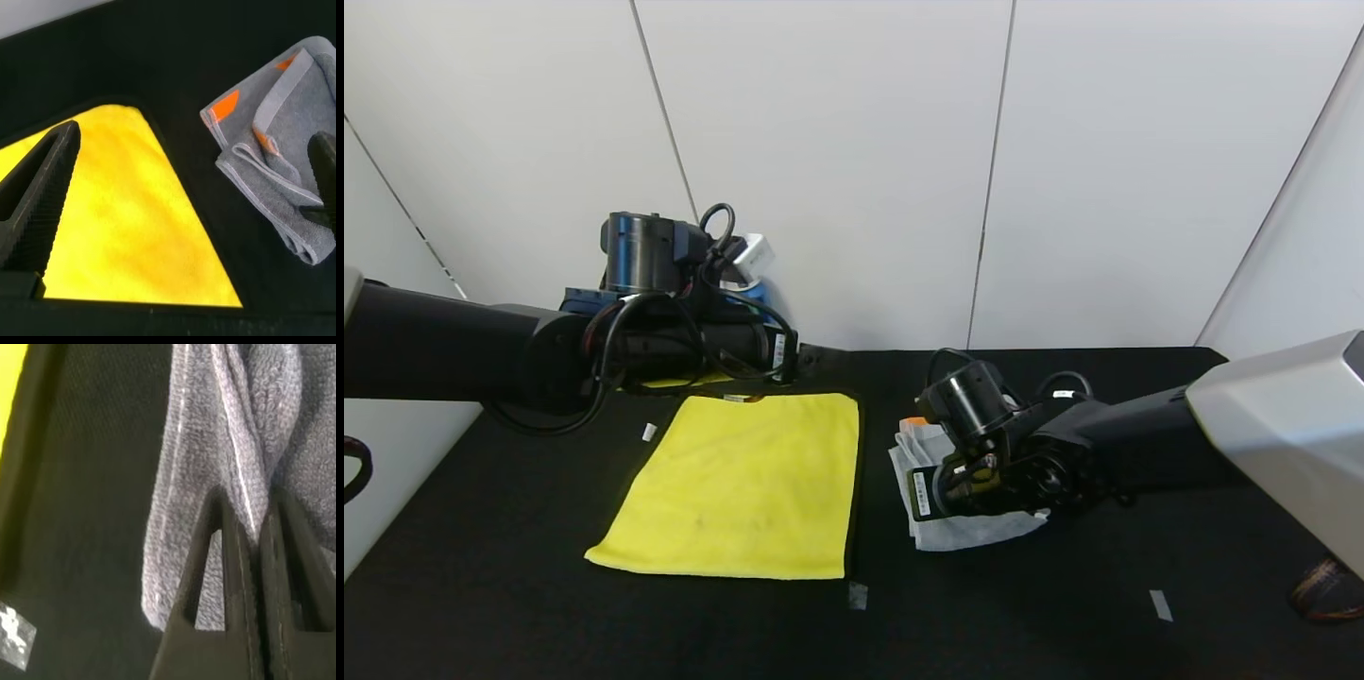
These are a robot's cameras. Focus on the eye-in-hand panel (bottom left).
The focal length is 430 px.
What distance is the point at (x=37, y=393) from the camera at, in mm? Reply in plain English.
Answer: About 167 millimetres.
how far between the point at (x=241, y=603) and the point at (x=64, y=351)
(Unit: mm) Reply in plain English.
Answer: Looks like 127 millimetres.
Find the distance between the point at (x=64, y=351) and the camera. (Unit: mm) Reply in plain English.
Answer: 163 millimetres or so.
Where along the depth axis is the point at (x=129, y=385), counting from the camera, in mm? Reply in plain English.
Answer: 158 millimetres or so.
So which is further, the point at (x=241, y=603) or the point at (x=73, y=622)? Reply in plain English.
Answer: The point at (x=73, y=622) is further away.
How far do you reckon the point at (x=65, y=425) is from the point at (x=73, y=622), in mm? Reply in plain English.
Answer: Approximately 80 millimetres.
